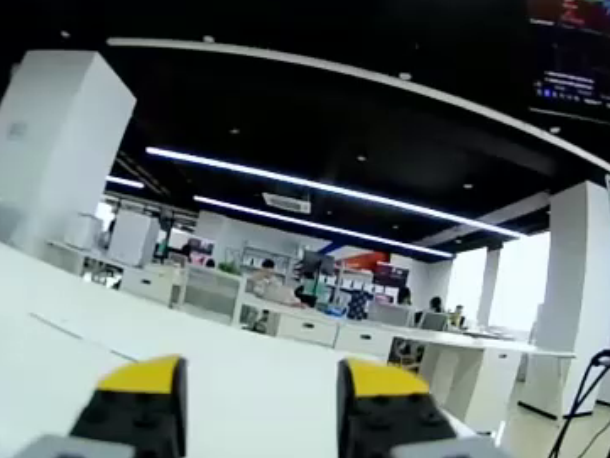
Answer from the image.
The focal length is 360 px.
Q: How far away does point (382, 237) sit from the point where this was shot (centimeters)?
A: 506.7
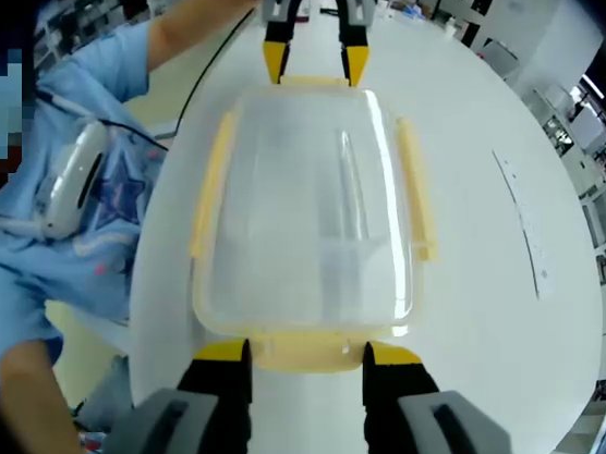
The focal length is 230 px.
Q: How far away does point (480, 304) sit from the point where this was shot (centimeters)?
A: 19.9
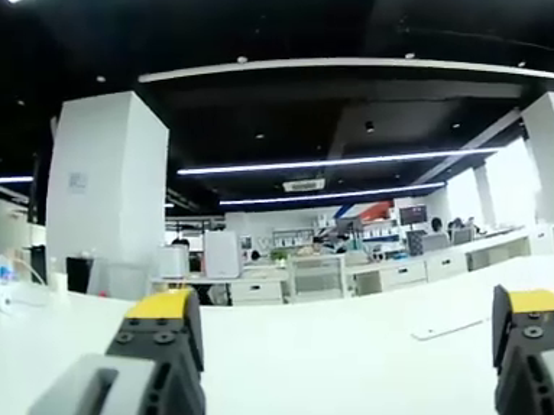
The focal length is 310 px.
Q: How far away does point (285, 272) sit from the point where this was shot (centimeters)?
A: 250.1
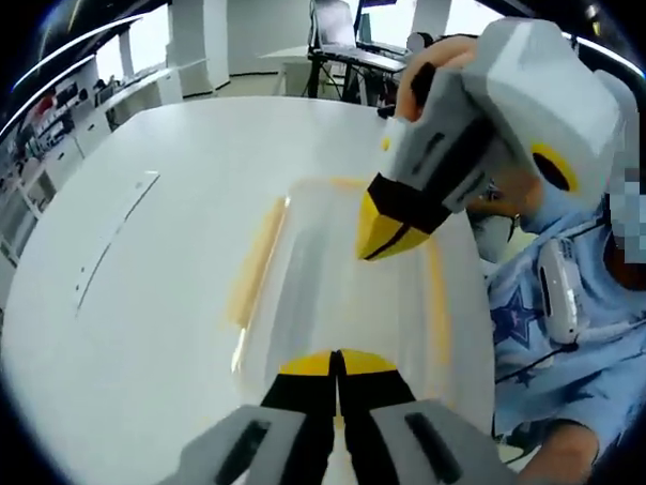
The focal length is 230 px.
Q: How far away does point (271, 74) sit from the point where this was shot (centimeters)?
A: 332.6
